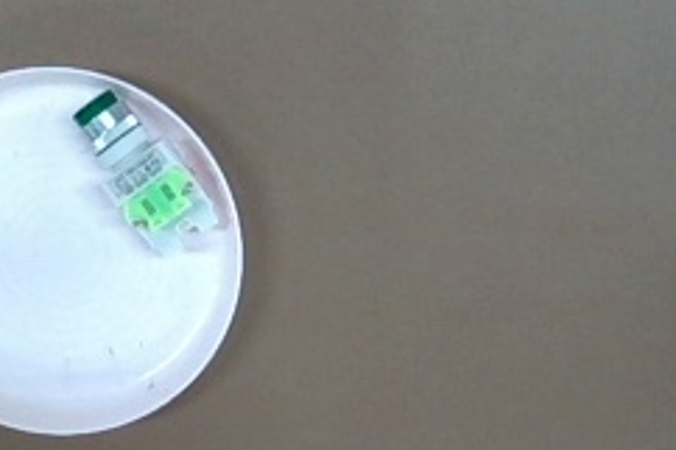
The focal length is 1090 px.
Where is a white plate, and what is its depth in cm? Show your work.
Position in the image: (15, 325)
Endpoints: (57, 68), (57, 434)
Apparent size = 434 - 68 = 366 px
True size ≈ 18.6 cm
Distance = focal length × true size / apparent size = 1090 × 18.6 / 366 = 55.4 cm
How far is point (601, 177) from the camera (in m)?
0.55
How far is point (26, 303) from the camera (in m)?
0.56
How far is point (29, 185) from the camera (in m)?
0.55
